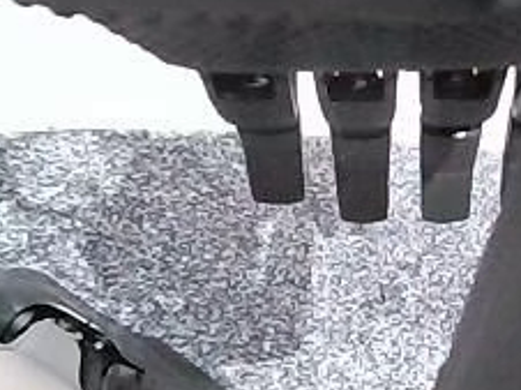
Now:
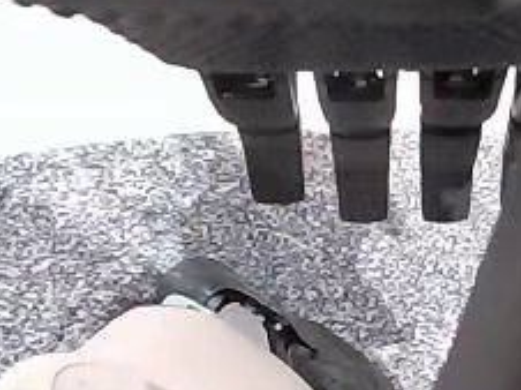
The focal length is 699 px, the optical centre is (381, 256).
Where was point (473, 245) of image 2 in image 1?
[326, 253]
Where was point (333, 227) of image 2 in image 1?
[172, 234]
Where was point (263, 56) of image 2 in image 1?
on the gripper
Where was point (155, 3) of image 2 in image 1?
on the gripper
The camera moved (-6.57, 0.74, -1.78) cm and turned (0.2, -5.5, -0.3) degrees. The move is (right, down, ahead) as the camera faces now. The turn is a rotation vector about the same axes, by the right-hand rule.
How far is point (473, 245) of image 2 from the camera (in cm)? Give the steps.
Match in image 1: (326, 253)
Lens distortion: small
Without the rotation = (326, 253) rotated by (-0.2, 5.5, 0.3) degrees = (393, 255)
Parallax in x = 393 − 473 = -80 px
Pixels from centre = 393 − 381 = 12 px
Depth = (focal length × move right − pixels from centre × move ahead) / parallax = (699 × (-6.57) − 12 × (-1.78)) / (-80) = (-4592.43 − (-21.36)) / (-80) = -4571.07 / (-80) = 57.1 cm
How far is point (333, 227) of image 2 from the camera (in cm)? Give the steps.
Match in image 1: (172, 234)
Lens distortion: small
Without the rotation = (172, 234) rotated by (-0.2, 5.5, 0.3) degrees = (243, 236)
Parallax in x = 243 − 333 = -90 px
Pixels from centre = 243 − 381 = -138 px
Depth = (focal length × move right − pixels from centre × move ahead) / parallax = (699 × (-6.57) − (-138) × (-1.78)) / (-90) = (-4592.43 − 245.64) / (-90) = -4838.07 / (-90) = 53.8 cm
